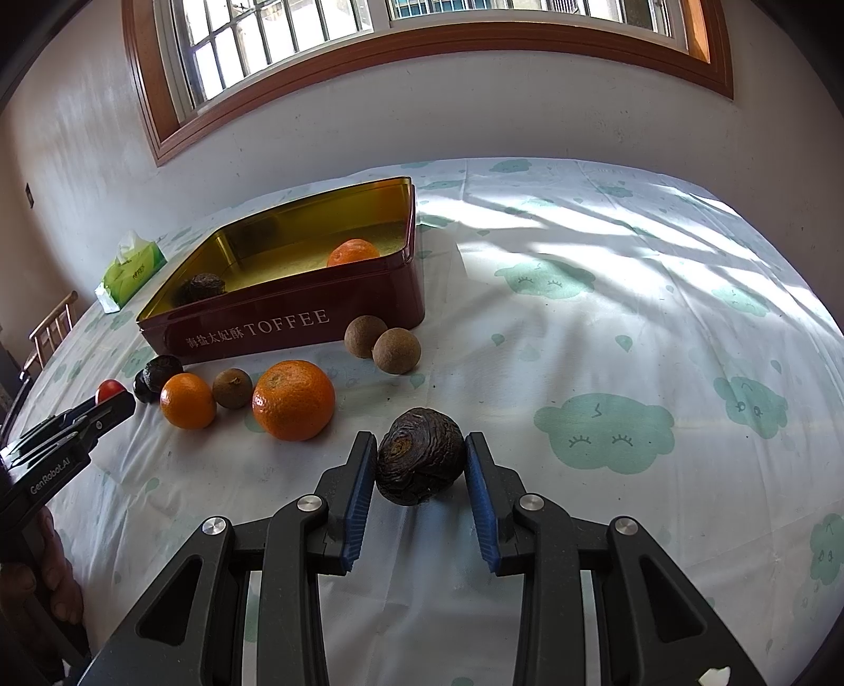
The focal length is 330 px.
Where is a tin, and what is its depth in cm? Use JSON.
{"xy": [296, 322], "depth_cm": 18.9}
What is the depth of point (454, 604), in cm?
9.1
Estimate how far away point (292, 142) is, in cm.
59.0
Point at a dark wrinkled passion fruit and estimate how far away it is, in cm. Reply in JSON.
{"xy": [421, 463], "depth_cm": 10.6}
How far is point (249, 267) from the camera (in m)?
0.31
